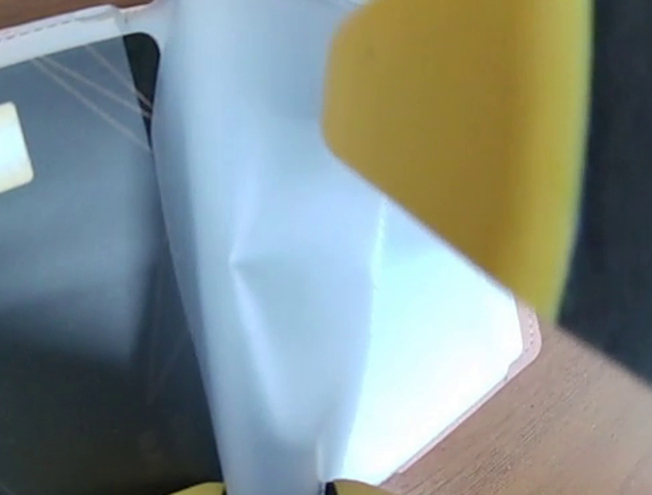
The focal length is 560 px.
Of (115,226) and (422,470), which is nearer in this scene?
(115,226)

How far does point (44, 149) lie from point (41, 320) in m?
0.023

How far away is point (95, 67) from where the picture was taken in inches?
2.82

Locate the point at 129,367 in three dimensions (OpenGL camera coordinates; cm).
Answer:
(-2.8, -1.8, -7.6)

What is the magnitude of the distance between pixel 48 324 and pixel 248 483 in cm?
3.9

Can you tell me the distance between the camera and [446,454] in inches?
5.10

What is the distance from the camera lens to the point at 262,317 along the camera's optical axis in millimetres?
83

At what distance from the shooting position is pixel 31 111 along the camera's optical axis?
0.216 feet

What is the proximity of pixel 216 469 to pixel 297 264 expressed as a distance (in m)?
0.037

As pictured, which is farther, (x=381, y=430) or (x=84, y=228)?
(x=381, y=430)

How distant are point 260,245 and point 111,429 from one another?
0.116 feet

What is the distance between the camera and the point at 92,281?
72 mm

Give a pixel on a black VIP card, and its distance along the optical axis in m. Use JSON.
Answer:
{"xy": [4, 318], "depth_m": 0.065}

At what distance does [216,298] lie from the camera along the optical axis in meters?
0.079

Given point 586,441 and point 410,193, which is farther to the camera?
point 586,441

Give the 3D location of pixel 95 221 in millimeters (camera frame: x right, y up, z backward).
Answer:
(-31, 3, -72)

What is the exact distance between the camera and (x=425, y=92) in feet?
0.152

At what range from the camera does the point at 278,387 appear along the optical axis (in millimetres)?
84
